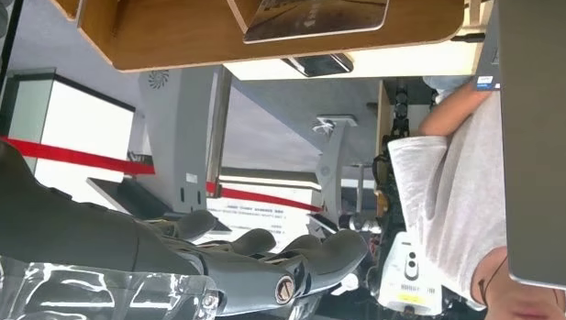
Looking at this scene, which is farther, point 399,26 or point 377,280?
point 377,280

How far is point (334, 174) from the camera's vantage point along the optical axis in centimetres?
357.9

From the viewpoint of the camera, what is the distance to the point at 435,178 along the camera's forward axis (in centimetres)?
88.3

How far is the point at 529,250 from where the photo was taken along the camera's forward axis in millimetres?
232

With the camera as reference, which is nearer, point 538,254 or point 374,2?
point 374,2

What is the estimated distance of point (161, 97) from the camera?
4.459ft

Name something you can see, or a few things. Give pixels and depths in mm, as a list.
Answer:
- card [320,6]: 146 mm

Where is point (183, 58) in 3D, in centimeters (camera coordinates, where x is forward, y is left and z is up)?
(20.8, 5.3, 5.5)

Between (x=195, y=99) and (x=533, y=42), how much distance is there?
4.100 ft

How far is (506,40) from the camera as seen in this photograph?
1.012 feet

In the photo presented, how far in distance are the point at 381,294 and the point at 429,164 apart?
118.8cm

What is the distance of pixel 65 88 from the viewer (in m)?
3.149

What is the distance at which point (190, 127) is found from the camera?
1.381 m

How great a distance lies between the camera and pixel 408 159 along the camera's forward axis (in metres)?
0.915

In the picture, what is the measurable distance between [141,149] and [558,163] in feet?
13.313

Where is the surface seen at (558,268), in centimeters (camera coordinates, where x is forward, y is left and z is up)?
(22.3, -14.9, -5.9)

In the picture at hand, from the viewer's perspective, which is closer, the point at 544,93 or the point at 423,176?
the point at 544,93

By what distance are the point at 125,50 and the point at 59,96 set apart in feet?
11.132
